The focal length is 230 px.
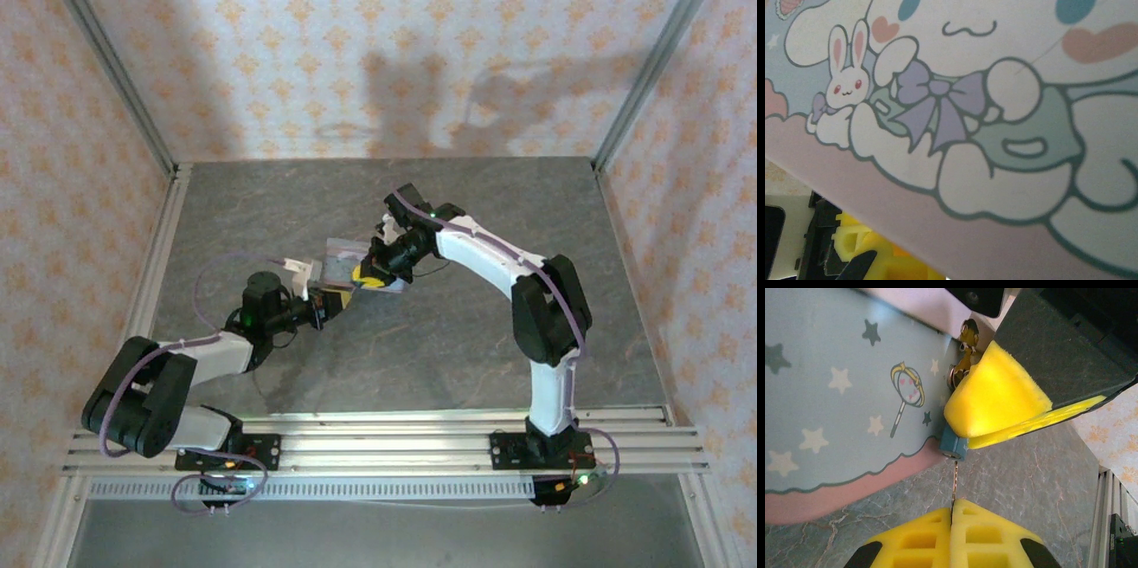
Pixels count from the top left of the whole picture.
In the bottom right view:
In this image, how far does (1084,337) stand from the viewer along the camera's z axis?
0.09 meters

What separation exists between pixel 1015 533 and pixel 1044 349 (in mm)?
68

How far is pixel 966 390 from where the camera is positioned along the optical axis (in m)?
0.09

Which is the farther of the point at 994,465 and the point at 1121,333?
the point at 994,465

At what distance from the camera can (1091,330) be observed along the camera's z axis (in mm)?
94

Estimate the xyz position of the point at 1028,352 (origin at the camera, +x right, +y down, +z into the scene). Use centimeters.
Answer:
(3.1, -2.9, 8.9)

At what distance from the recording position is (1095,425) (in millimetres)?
657

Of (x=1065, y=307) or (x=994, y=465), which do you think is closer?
(x=1065, y=307)

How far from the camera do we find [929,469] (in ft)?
0.80

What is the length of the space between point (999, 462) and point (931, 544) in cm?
27.1

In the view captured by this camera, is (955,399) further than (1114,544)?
No

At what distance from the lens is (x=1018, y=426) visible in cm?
10.5

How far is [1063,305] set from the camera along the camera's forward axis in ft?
0.32

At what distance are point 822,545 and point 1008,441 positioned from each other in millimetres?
298

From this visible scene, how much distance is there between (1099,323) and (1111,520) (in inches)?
20.26

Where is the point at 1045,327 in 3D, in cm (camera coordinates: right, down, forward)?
(3.9, -4.1, 9.1)

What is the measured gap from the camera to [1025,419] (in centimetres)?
8.6
